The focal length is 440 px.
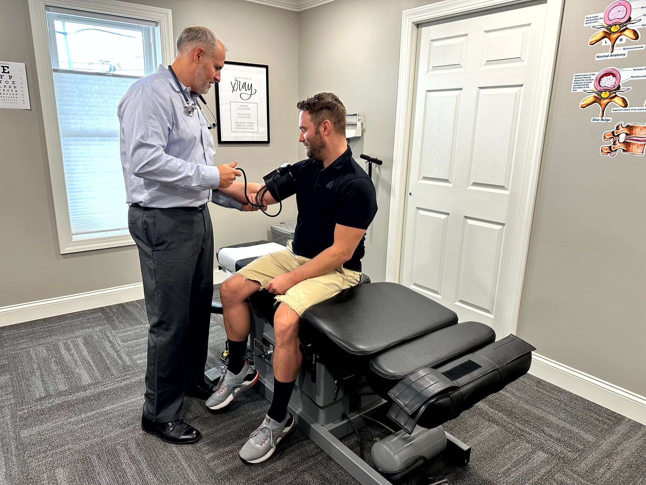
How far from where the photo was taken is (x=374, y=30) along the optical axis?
9.80 feet

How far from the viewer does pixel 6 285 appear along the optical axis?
278 cm

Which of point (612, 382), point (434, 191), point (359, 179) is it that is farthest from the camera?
point (434, 191)

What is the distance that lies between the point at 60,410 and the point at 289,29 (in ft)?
10.2

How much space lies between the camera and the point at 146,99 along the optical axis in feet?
4.98

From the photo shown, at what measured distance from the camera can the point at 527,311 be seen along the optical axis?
2385mm

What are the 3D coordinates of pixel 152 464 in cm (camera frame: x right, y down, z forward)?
(-65, 84, 166)

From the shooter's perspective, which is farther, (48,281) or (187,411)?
(48,281)

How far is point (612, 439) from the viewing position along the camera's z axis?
6.18ft

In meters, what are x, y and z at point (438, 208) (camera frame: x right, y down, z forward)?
(0.74, -0.22, 2.80)

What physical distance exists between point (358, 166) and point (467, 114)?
3.57 ft

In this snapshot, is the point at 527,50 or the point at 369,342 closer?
the point at 369,342

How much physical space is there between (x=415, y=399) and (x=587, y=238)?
1452mm

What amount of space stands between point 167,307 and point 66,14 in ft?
7.19

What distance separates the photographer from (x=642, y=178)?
1900 millimetres

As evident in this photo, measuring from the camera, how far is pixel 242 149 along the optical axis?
3545mm

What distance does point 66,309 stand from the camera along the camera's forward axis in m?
3.00

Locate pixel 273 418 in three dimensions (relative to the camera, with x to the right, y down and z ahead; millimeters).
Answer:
(-193, 685, 1708)

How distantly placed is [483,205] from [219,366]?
1725 mm

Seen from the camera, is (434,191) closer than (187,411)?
No

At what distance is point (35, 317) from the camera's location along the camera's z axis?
2.90 metres

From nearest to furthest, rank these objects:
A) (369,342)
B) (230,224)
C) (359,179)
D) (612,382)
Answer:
(369,342)
(359,179)
(612,382)
(230,224)

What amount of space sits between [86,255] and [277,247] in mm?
1356
